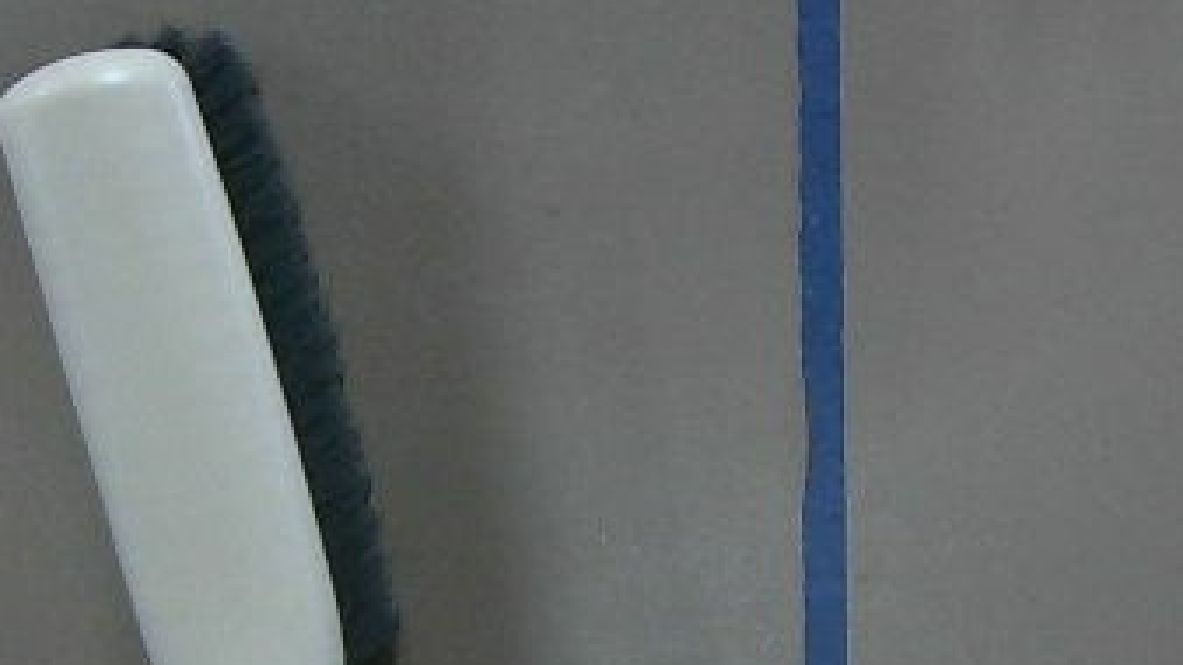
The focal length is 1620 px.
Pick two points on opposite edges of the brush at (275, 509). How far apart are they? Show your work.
Real span ≈ 5.9 cm
Opposite edges: (120, 553), (369, 483)
Span in the image = √((369 - 120)² + (553 - 483)²) = 259 px
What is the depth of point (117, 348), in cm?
32.7
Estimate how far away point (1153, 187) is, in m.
0.373
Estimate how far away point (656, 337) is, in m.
0.374
